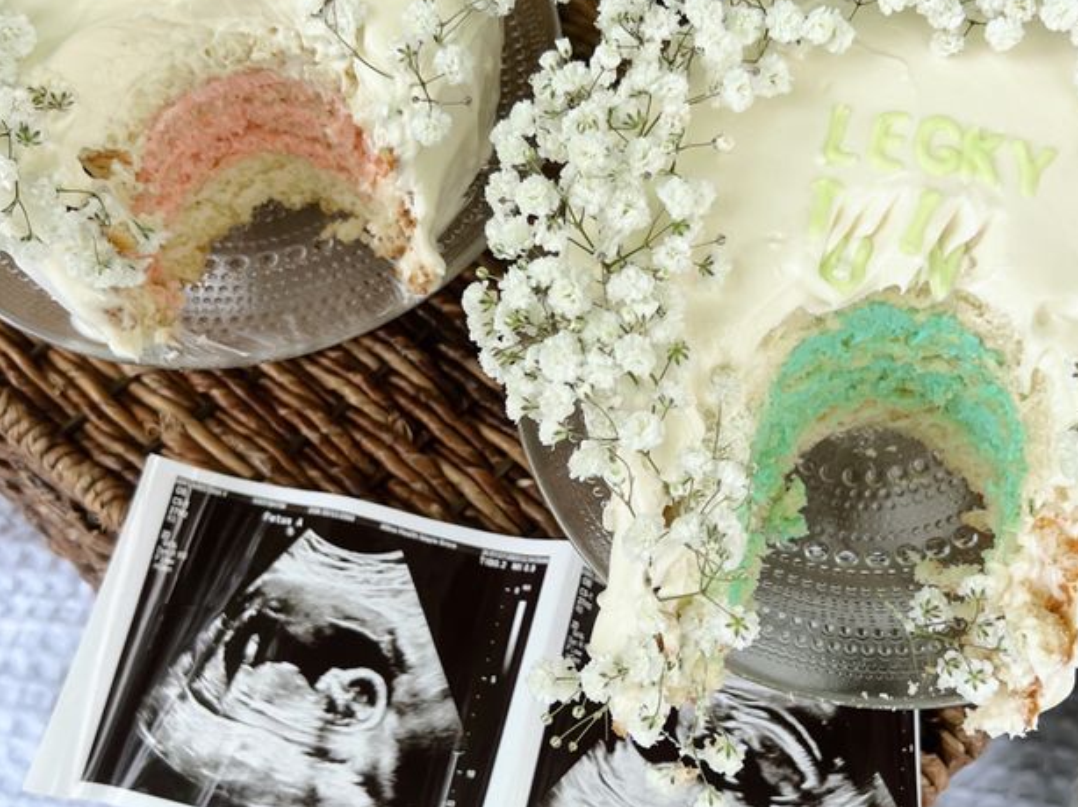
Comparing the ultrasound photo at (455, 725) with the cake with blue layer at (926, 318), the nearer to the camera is the cake with blue layer.
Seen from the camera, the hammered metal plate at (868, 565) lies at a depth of 48 cm.
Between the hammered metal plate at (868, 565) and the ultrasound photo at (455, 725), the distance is 11 cm.
